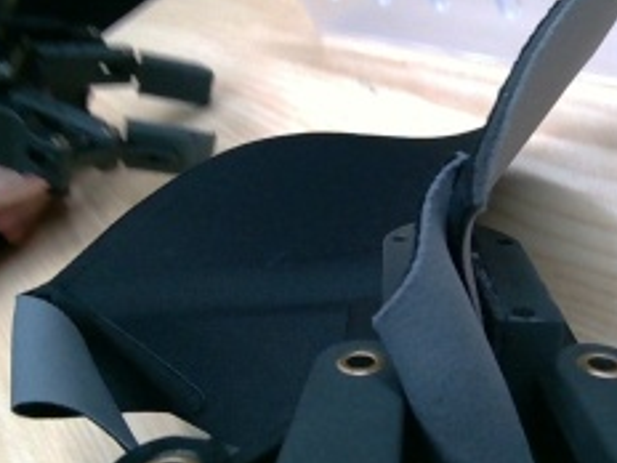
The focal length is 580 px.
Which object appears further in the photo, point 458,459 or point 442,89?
point 442,89

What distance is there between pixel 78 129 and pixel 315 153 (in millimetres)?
104

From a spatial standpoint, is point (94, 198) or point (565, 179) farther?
point (94, 198)

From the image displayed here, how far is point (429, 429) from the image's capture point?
0.068 metres

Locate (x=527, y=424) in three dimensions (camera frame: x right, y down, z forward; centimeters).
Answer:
(3.0, 2.7, 7.5)

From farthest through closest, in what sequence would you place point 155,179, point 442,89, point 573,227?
point 155,179 → point 442,89 → point 573,227

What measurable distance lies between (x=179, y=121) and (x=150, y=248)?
140 millimetres

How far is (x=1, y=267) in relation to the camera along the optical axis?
341 millimetres

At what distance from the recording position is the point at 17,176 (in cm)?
31.1

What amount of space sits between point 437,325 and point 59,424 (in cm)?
20.8

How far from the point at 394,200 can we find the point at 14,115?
0.527 feet

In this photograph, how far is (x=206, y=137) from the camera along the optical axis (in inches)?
11.95

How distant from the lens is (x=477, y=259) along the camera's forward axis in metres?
0.093

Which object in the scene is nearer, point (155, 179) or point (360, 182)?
point (360, 182)

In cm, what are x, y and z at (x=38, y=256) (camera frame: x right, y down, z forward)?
(-14.0, 1.4, 32.9)

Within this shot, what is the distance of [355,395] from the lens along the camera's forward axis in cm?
7.0

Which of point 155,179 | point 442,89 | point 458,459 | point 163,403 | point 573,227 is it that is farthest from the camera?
point 155,179

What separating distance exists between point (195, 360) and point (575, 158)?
153mm

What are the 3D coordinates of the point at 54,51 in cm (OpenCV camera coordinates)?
(-11.7, -8.4, 29.7)

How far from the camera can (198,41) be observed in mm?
432

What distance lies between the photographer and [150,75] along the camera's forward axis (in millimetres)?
345

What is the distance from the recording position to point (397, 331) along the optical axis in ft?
0.239
